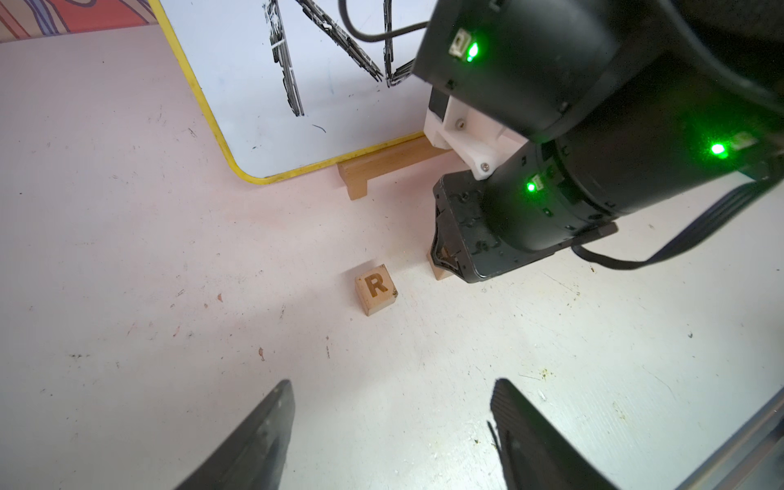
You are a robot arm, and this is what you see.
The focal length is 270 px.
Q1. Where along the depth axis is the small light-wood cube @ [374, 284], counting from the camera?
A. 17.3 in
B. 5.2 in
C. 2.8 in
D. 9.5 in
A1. D

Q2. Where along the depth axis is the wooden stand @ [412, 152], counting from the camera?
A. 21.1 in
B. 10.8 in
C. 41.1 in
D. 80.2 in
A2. B

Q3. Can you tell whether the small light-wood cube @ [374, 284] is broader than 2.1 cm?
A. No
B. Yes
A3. B

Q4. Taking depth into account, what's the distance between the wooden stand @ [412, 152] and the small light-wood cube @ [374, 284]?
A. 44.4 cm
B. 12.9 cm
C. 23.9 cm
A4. B

